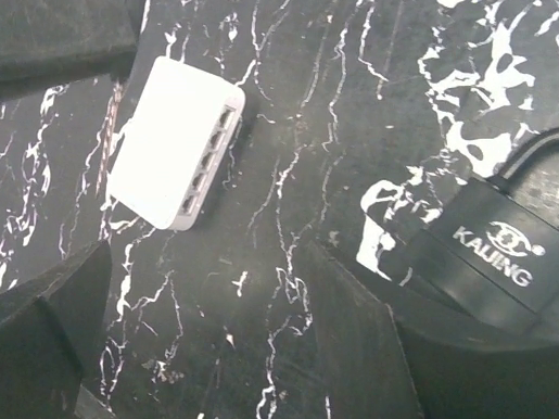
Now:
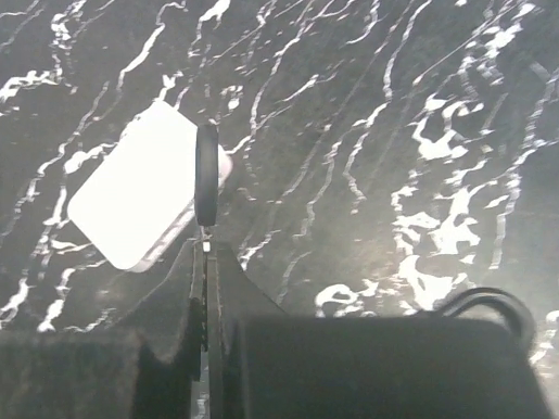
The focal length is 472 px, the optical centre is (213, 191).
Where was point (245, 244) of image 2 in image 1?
[276, 170]
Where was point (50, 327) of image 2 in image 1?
[125, 303]
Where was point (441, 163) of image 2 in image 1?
[466, 5]
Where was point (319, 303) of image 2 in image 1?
[364, 208]
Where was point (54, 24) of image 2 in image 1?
hidden
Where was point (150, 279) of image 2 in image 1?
[199, 233]
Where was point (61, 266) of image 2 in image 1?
[122, 244]
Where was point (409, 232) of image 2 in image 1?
[447, 98]
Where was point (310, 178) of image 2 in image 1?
[325, 79]
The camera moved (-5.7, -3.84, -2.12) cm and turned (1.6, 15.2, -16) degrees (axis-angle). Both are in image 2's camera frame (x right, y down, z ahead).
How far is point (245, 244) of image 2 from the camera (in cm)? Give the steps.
Match in image 1: (276, 170)
Lens distortion: small
Corrected for the turn = (276, 170) rotated by (-1.6, -15.2, 16) degrees = (153, 184)
Parallax in x = 153 - 245 = -92 px
Pixels from centre = 153 - 213 = -60 px
Depth = (focal length × move right - pixels from centre × move ahead) / parallax = (472 × (-5.7) - (-60) × (-2.12)) / (-92) = (-2690.4 - 127.2) / (-92) = -2817.6 / (-92) = 30.6 cm
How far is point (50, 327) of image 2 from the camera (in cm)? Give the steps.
Match in image 1: (125, 303)
Lens distortion: small
Corrected for the turn = (125, 303) rotated by (-1.6, -15.2, 16) degrees = (-48, 279)
Parallax in x = -48 - 50 = -98 px
Pixels from centre = -48 - 213 = -261 px
Depth = (focal length × move right - pixels from centre × move ahead) / parallax = (472 × (-5.7) - (-261) × (-2.12)) / (-98) = (-2690.4 - 553.32) / (-98) = -3243.72 / (-98) = 33.1 cm
